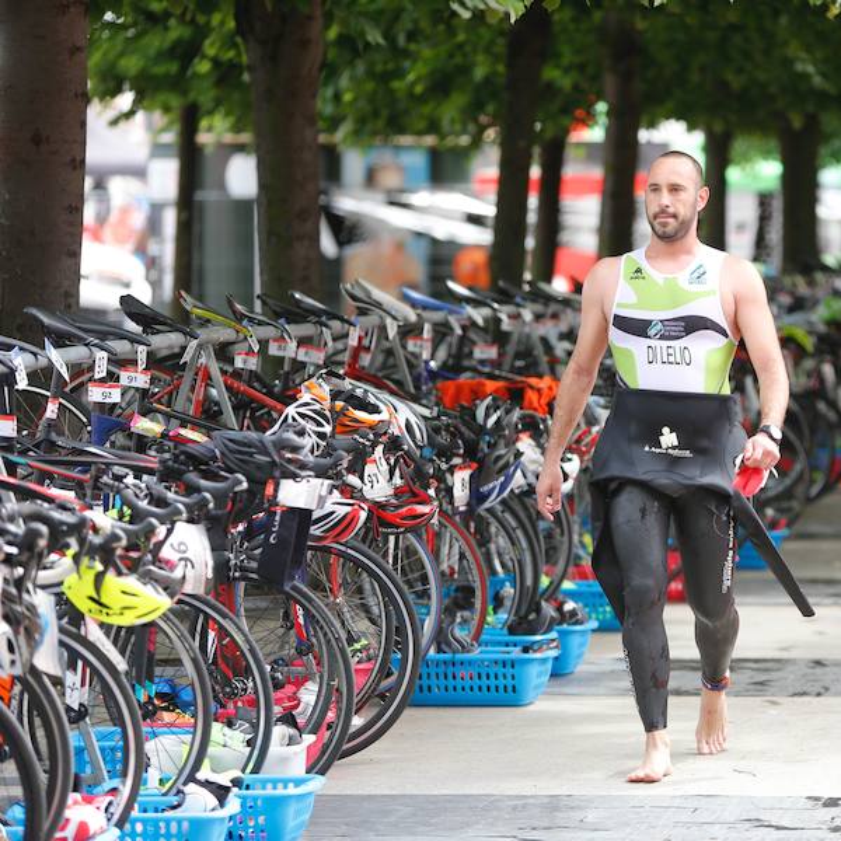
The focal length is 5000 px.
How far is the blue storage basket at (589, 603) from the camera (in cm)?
2009.4
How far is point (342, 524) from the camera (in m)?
13.742
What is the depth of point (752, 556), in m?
24.484
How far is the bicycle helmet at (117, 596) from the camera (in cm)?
1065.6
